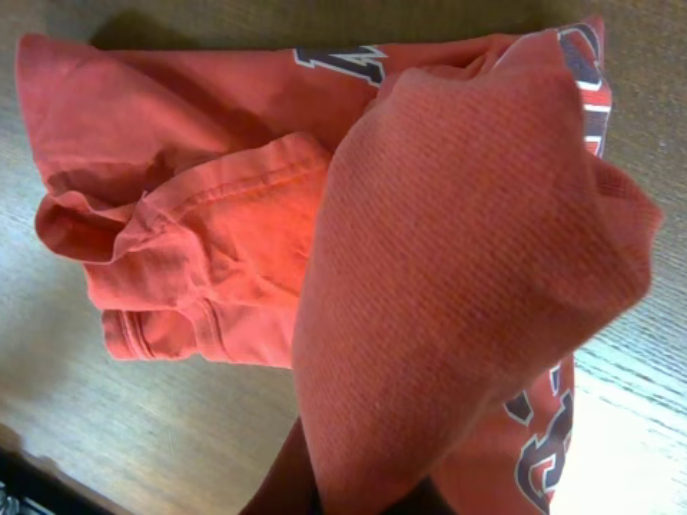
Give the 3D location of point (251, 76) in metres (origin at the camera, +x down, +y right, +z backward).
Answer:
(-0.089, -0.045, -0.229)

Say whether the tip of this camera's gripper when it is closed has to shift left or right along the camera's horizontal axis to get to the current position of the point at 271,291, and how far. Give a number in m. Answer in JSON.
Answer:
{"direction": "left", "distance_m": 0.039}

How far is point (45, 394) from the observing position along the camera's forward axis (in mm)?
381

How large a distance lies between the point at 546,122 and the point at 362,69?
0.511ft

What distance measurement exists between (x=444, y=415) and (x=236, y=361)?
0.776 feet

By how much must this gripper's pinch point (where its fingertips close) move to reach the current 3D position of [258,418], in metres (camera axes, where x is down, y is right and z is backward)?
(0.075, -0.058, -0.221)

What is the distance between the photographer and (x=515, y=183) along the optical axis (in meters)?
0.067

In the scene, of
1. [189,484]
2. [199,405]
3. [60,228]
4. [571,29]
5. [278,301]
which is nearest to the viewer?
[571,29]

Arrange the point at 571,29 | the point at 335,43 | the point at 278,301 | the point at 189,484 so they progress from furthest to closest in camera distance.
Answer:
1. the point at 189,484
2. the point at 278,301
3. the point at 335,43
4. the point at 571,29

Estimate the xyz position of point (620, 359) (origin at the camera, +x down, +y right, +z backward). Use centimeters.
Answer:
(5.0, 13.5, -22.5)

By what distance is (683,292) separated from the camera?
0.206 metres

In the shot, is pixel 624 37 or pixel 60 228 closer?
pixel 624 37

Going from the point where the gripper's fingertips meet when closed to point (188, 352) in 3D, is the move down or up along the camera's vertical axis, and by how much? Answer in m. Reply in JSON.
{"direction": "down", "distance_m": 0.026}

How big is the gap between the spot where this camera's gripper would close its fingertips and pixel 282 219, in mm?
154

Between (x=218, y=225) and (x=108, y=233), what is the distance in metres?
0.080

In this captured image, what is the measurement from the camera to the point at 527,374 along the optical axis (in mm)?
72

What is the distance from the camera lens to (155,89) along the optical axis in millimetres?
246

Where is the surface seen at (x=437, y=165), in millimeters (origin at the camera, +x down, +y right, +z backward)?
(-15, 15, -73)

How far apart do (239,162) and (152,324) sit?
128 mm

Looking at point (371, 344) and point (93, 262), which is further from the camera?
point (93, 262)

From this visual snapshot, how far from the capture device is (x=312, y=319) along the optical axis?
0.086 metres

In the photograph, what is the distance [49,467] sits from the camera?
0.417 m

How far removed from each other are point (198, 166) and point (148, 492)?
0.970 ft

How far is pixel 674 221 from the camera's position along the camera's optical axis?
197 mm

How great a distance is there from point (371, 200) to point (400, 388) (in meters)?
0.031

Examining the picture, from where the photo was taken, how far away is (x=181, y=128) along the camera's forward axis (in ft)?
0.809

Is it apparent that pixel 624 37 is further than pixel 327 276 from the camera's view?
Yes
